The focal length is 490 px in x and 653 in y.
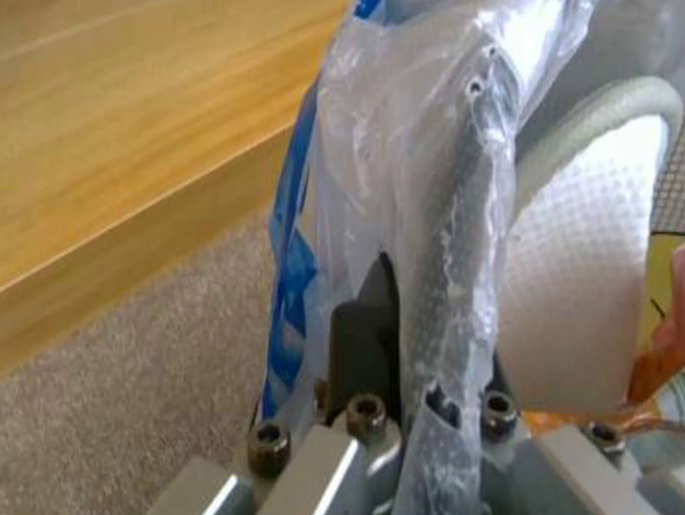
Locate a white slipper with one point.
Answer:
(575,285)

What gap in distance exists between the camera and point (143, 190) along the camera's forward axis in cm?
34.3

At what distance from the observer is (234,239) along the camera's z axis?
1.396 ft

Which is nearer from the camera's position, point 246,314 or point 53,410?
point 53,410

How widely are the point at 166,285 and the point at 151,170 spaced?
0.08 m

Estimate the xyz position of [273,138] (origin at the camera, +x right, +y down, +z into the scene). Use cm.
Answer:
(-5.5, -7.0, 39.3)

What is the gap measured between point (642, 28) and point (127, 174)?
1.013ft

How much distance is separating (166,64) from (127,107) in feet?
0.15

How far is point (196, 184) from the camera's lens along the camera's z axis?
14.21 inches

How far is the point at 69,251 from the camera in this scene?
31.2 centimetres

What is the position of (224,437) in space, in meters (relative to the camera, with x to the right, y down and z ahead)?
(-0.090, 0.103, 0.368)

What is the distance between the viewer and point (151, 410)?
361 mm

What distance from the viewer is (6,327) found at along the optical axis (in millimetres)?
311

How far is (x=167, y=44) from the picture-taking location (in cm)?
40.1

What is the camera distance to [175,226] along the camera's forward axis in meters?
0.37

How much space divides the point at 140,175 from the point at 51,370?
12.6cm

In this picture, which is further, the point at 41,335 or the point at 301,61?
the point at 301,61
